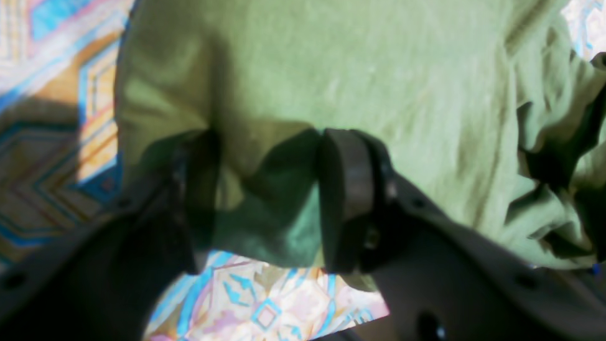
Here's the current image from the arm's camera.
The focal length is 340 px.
Between the point at (20, 84) and the point at (309, 298), the one lying at greater depth is the point at (309, 298).
Measured from the camera, the point at (155, 159) is 10.0 centimetres away.
The camera is separated from the point at (83, 66) by 9.7 centimetres.
From where the picture was taken, the point at (238, 197) is about 11.1 centimetres away.
The point at (11, 62) lies at roughly 8.7 centimetres from the camera.
From the point at (238, 197) to the point at (309, 298) it is 8.8 centimetres.
